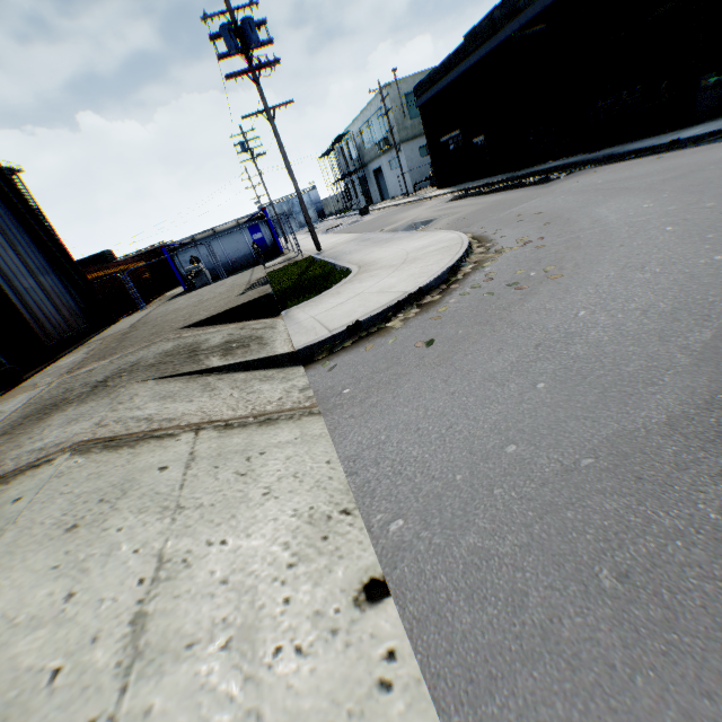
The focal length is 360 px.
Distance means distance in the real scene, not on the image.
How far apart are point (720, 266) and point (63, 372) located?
1074 cm

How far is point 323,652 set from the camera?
166 cm

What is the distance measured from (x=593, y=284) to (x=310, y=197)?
71009mm

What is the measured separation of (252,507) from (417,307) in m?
4.18

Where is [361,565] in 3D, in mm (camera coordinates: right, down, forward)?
(3, 1180, 2080)

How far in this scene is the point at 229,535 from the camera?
7.63 feet

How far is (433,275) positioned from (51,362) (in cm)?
991

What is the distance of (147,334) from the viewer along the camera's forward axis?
843 cm

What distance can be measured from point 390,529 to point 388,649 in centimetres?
67

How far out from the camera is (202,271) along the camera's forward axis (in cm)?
1927

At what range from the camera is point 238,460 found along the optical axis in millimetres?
3096

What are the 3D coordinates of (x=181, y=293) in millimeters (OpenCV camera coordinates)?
(-11503, -4291, 23078)

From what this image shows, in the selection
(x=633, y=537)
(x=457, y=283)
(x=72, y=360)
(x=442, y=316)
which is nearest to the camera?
(x=633, y=537)

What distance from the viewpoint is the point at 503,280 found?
18.5 ft

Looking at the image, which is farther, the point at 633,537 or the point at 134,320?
the point at 134,320

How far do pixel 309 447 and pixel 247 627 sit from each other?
5.18ft

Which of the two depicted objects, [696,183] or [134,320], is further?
[134,320]

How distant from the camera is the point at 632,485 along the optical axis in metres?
2.00

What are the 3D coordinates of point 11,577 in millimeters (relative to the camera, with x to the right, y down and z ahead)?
(-2019, 1249, 2088)

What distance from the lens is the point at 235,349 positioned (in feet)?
19.0

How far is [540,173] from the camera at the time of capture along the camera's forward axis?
52.5 feet

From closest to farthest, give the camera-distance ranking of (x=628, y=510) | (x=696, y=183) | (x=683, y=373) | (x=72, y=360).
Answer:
(x=628, y=510), (x=683, y=373), (x=696, y=183), (x=72, y=360)

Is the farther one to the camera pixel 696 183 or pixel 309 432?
pixel 696 183
